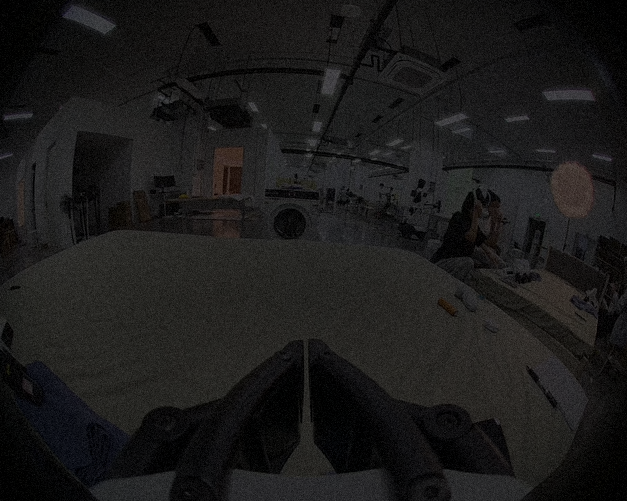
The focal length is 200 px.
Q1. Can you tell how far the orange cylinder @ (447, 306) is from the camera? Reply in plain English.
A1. The orange cylinder @ (447, 306) sits 0.45 meters from the camera.

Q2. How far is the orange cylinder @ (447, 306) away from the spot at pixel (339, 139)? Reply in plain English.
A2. The spot at pixel (339, 139) lies at a distance from the orange cylinder @ (447, 306) of about 8.58 meters.

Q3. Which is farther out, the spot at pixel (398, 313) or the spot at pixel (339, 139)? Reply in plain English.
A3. Between the spot at pixel (398, 313) and the spot at pixel (339, 139), the object deeper in the scene is the spot at pixel (339, 139).

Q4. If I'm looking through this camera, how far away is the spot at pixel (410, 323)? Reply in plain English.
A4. Along the camera's viewing axis, the spot at pixel (410, 323) is 0.39 meters out.

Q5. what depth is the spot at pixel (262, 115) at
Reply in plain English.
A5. Relative to the camera, the spot at pixel (262, 115) sits at a depth of 7.43 meters.

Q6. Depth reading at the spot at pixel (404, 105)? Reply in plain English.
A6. Relative to the camera, the spot at pixel (404, 105) sits at a depth of 6.11 meters.

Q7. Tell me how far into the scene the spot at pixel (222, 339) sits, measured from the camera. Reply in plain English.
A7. In camera coordinates, the spot at pixel (222, 339) has a depth of 0.30 meters.

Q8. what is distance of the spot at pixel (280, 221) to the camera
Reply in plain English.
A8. In this image, the depth of the spot at pixel (280, 221) is roughly 2.13 meters.

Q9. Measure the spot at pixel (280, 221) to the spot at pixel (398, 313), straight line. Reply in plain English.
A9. The Euclidean distance from the spot at pixel (280, 221) to the spot at pixel (398, 313) measures 1.86 meters.

